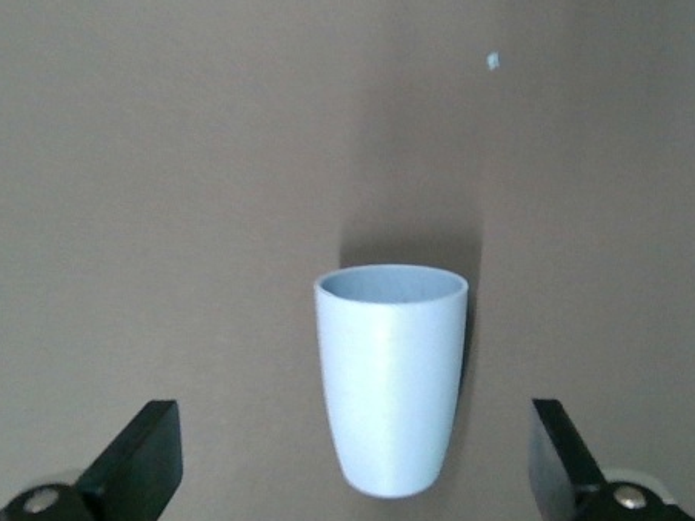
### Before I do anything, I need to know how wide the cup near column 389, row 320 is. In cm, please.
6.9 centimeters

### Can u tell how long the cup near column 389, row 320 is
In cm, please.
12.0 centimeters

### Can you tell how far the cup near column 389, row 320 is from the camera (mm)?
271 millimeters

